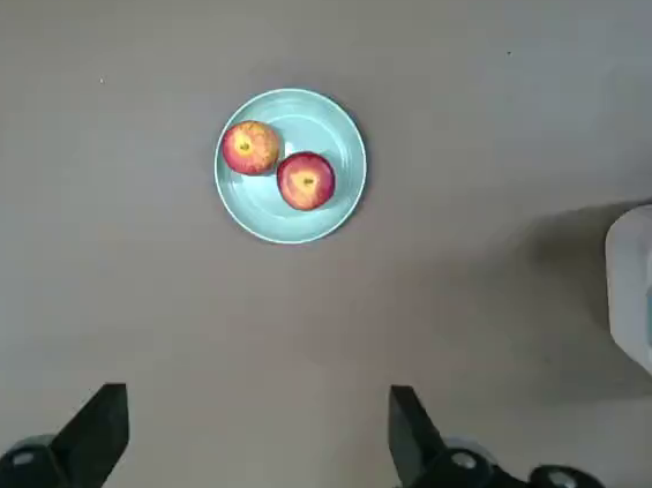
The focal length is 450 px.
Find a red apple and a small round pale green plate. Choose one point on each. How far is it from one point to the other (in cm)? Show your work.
Red apple: at (304, 172), depth ~ 54.1 cm
Small round pale green plate: at (309, 122), depth ~ 58.3 cm
Difference in the image plane ~ 7.3 cm
Depth difference = 58.3 - 54.1 = 4.2 cm
Total distance = sqrt(difference in the image plane**2 + depth difference**2) = sqrt(7.3**2 + 4.2**2) = 8.4 cm
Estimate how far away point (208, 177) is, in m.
0.62
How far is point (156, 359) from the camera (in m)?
0.68
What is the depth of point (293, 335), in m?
0.64
